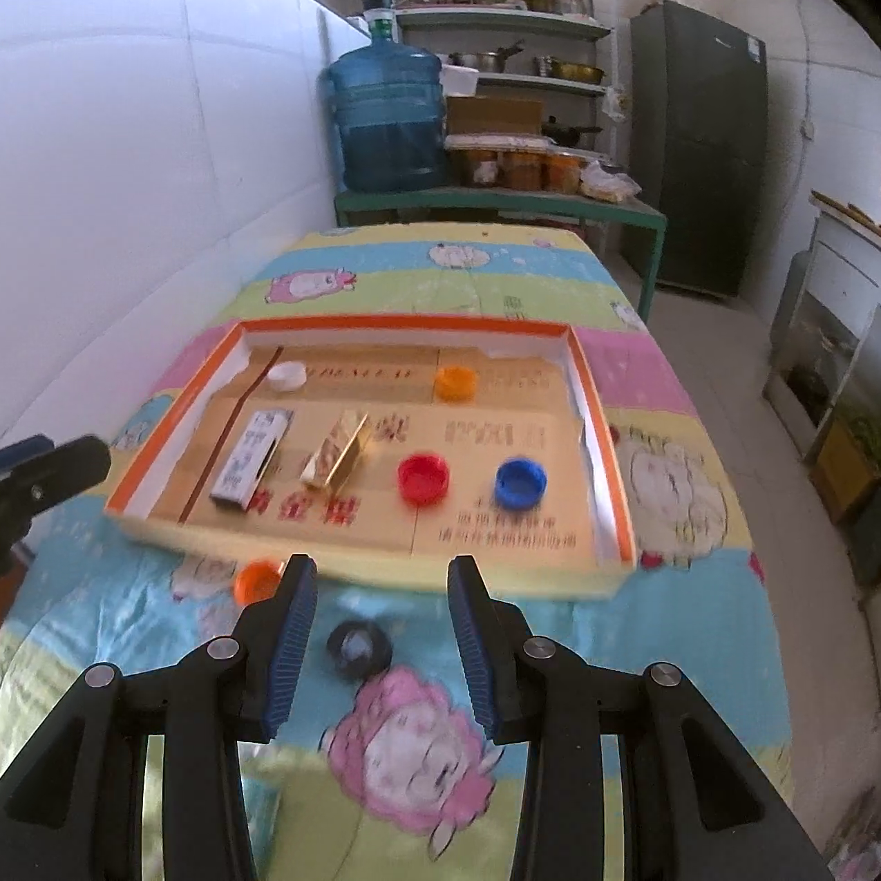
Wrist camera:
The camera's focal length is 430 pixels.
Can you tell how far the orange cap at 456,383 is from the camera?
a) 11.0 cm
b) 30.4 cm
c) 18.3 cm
b
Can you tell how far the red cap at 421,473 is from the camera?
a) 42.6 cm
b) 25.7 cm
b
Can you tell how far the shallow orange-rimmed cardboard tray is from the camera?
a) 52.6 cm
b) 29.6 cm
b
